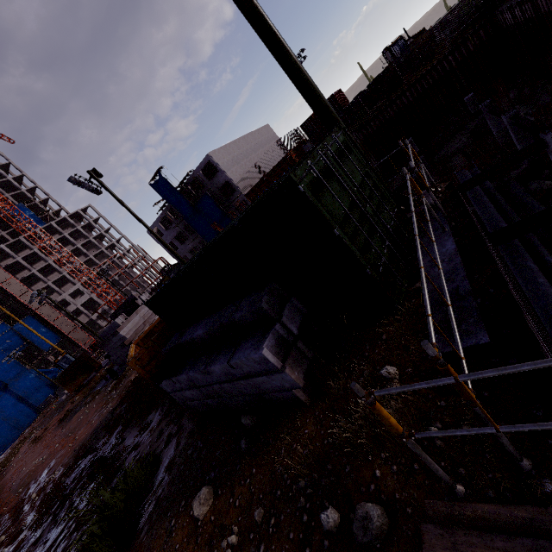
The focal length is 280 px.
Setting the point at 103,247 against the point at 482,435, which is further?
the point at 103,247

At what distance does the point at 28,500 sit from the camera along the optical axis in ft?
37.9

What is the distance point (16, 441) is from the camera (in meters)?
44.2

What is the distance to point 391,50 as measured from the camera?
30.1 m

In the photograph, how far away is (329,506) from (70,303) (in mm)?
80970

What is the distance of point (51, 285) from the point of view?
64.9 meters

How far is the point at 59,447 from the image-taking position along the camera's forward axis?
1460 cm

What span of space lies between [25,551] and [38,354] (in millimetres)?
70966

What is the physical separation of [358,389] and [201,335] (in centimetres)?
417

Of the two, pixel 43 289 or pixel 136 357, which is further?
pixel 43 289

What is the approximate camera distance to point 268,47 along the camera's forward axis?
17.6 ft

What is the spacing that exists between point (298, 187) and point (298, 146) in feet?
146

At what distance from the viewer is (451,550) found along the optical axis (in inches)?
77.0

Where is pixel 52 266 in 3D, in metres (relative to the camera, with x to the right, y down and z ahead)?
(-56.97, -2.31, 70.25)

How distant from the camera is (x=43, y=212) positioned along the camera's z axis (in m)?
73.1

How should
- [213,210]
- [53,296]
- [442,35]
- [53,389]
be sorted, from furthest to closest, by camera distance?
1. [53,296]
2. [53,389]
3. [213,210]
4. [442,35]

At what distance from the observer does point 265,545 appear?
298cm

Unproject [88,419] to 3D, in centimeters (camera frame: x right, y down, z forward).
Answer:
(-1054, 806, 1550)

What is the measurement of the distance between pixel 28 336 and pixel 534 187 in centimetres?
7908

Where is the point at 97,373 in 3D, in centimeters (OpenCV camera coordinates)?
(-1919, 1045, 2973)

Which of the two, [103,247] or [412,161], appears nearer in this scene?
[412,161]

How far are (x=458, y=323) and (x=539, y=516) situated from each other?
1.89m

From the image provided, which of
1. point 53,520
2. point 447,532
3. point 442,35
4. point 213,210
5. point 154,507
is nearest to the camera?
point 447,532
